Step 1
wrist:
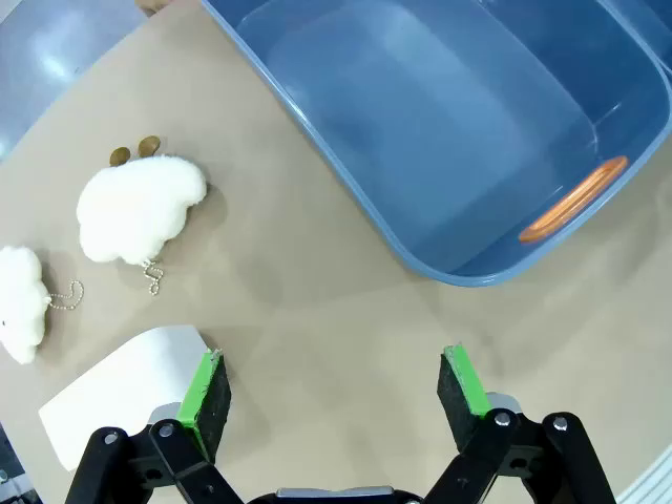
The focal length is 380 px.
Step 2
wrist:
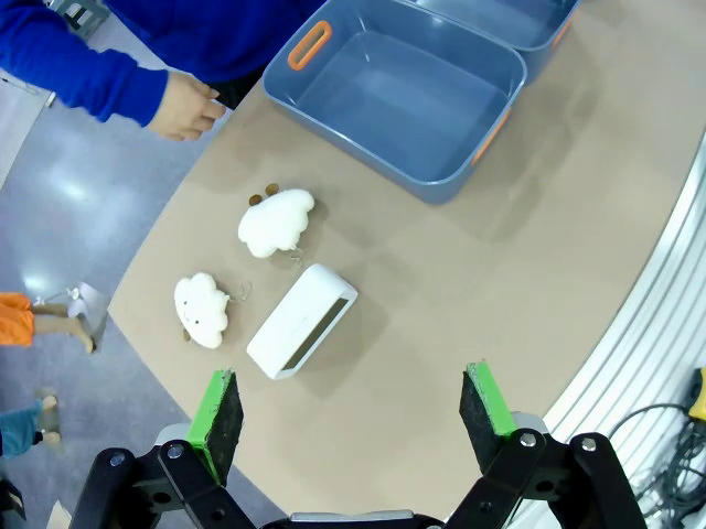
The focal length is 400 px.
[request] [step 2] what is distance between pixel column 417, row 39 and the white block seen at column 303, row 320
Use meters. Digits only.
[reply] 0.39
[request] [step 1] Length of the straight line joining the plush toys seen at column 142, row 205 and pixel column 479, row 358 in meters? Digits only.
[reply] 0.24
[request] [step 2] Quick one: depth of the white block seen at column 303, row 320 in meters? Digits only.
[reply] 0.42
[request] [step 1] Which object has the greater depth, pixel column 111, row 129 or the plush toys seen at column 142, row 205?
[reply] pixel column 111, row 129
